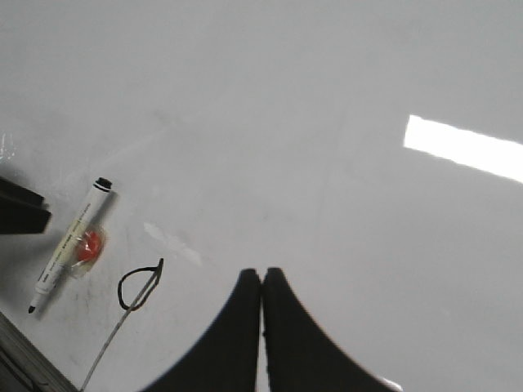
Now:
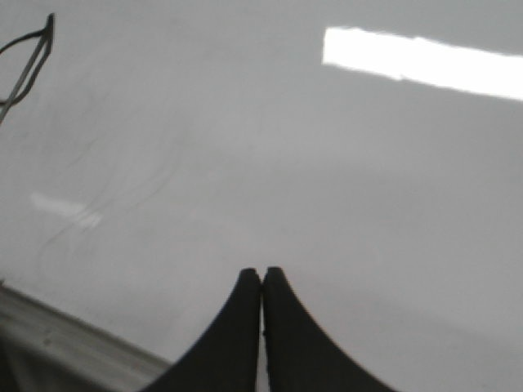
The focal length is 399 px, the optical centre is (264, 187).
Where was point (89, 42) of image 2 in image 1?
[181, 283]
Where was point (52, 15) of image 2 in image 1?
[163, 258]
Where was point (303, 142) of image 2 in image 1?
out of view
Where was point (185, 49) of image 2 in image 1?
hidden
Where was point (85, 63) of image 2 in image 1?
[176, 297]
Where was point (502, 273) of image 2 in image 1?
out of view
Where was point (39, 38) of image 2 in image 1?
[153, 272]
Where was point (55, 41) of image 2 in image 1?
[161, 276]
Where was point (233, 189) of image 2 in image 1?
out of view
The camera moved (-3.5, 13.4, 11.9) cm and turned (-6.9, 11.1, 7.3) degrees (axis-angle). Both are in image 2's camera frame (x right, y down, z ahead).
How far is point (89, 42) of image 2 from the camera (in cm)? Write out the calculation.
In image 1: (181, 283)
Lens distortion: small
With the camera's turn undone = (181, 283) rotated by (6.9, -11.1, -7.3) degrees = (110, 252)
Parallax in y = 252 - 42 = 210 px
Pixels from centre = 252 - 187 = 65 px
Depth = (focal length × move down - pixels from centre × move ahead) / parallax = (399 × 13.4 - 65 × 11.9) / 210 = (5346.6 - 773.5) / 210 = 4573.1 / 210 = 21.8 cm
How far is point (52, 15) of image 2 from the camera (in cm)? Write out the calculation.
In image 1: (163, 258)
Lens distortion: small
With the camera's turn undone = (163, 258) rotated by (6.9, -11.1, -7.3) degrees = (86, 230)
Parallax in y = 230 - 15 = 215 px
Pixels from centre = 230 - 187 = 43 px
Depth = (focal length × move down - pixels from centre × move ahead) / parallax = (399 × 13.4 - 43 × 11.9) / 215 = (5346.6 - 511.7) / 215 = 4834.9 / 215 = 22.5 cm
